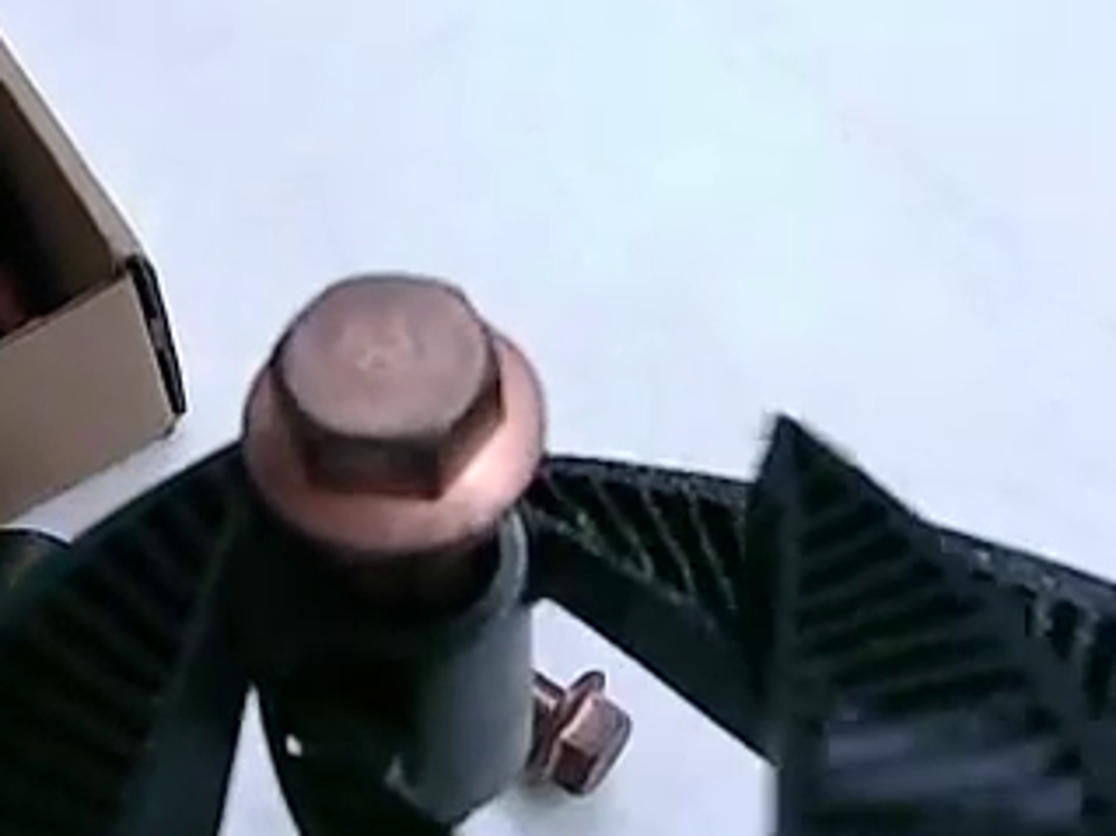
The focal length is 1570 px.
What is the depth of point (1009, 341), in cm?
29.9
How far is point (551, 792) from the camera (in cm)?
25.0
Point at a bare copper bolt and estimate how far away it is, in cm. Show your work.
Location: (585, 725)
Edge pixels: (576, 795), (585, 673)
Apparent size = sqrt((585 - 576)**2 + (795 - 673)**2) = 122 px
True size ~ 1.8 cm
Distance = focal length * true size / apparent size = 1570 * 1.8 / 122 = 23.2 cm
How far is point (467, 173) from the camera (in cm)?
32.4
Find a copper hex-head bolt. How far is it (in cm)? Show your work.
Location: (390, 407)
Edge pixels: (290, 325), (495, 530)
Apparent size = sqrt((495 - 290)**2 + (530 - 325)**2) = 290 px
True size ~ 2.1 cm
Distance = focal length * true size / apparent size = 1570 * 2.1 / 290 = 11.4 cm
